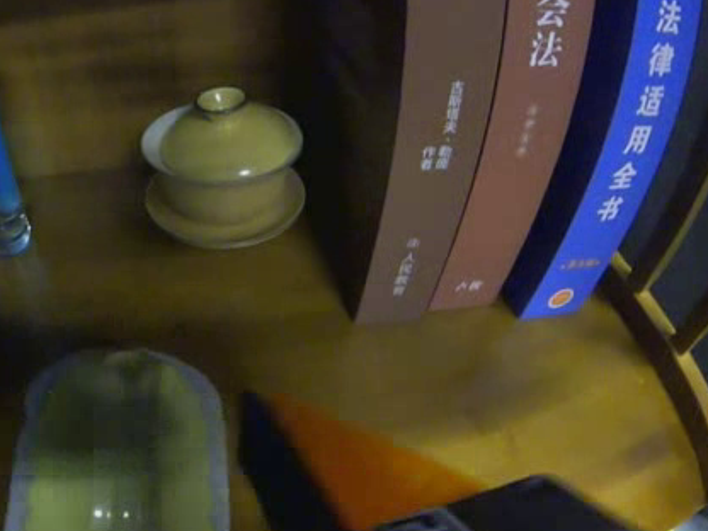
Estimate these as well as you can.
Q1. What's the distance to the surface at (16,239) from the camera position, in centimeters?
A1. 26.2 cm

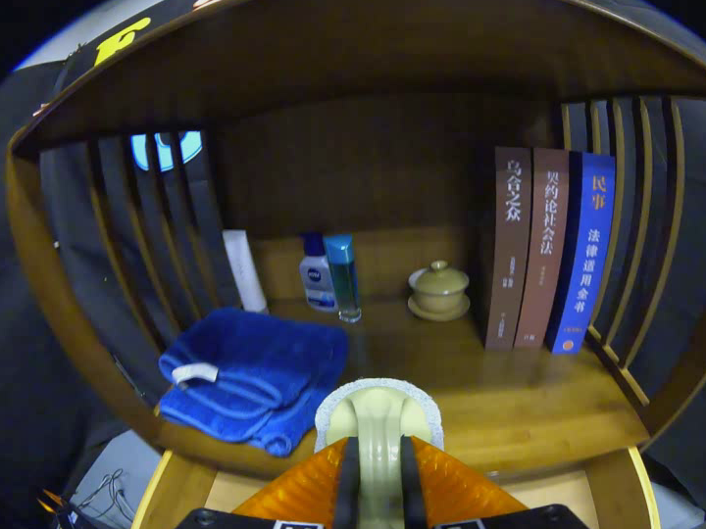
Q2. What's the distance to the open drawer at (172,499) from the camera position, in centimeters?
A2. 21.3 cm

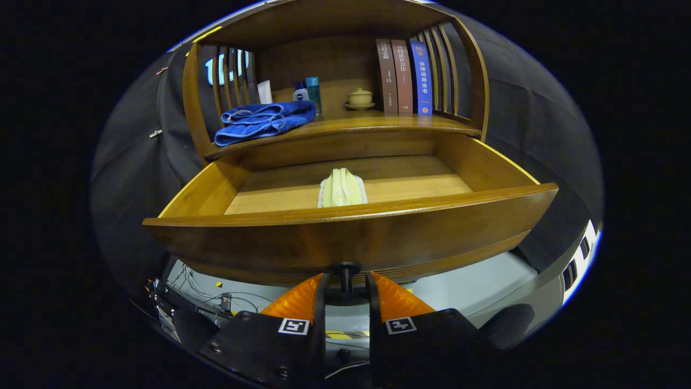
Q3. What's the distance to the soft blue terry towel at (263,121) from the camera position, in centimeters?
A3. 26.8 cm

